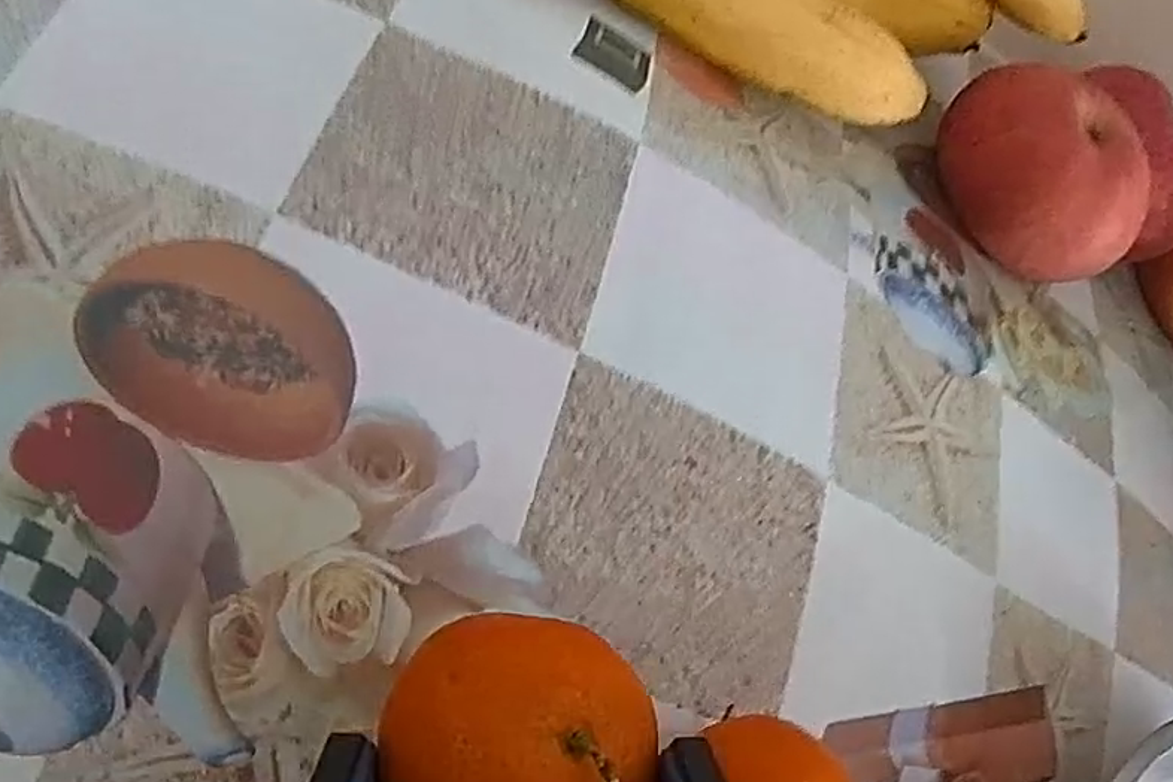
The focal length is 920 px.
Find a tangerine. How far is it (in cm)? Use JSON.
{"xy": [520, 729], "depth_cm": 11.2}
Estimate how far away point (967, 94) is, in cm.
24.3
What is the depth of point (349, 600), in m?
0.155
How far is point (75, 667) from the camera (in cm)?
13.4
